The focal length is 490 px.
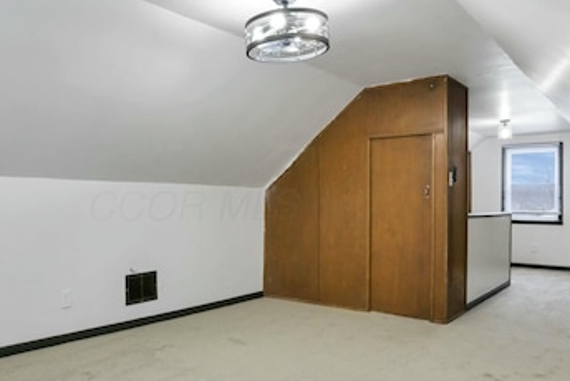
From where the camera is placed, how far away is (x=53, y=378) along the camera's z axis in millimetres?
2751

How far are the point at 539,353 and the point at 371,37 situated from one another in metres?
2.56

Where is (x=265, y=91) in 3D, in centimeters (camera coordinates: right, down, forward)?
(-20, -85, 425)

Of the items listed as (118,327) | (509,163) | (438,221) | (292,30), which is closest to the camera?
(292,30)

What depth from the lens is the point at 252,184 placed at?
552 cm

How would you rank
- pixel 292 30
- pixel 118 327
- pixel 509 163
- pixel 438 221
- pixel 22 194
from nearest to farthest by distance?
pixel 292 30
pixel 22 194
pixel 118 327
pixel 438 221
pixel 509 163

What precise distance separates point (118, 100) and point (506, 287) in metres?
5.44

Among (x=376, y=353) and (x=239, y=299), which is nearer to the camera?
(x=376, y=353)

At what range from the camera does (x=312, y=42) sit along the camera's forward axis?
9.27ft

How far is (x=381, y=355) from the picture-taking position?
363 cm

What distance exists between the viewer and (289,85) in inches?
171

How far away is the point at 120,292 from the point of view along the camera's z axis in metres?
3.99

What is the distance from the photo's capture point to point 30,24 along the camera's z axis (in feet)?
7.91

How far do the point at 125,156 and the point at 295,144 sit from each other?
6.71 feet

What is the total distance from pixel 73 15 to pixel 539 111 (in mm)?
5839

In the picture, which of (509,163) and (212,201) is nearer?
(212,201)

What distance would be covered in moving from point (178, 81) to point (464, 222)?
3207mm

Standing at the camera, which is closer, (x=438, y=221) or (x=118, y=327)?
(x=118, y=327)

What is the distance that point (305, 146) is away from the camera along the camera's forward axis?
543 cm

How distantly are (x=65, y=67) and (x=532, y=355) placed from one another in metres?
3.75

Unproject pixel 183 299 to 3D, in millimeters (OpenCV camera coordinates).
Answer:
(-1020, 1070, 4646)

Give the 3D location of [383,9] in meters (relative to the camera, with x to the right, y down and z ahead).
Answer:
(0.55, -1.07, 3.06)

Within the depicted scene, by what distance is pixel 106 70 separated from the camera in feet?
9.80
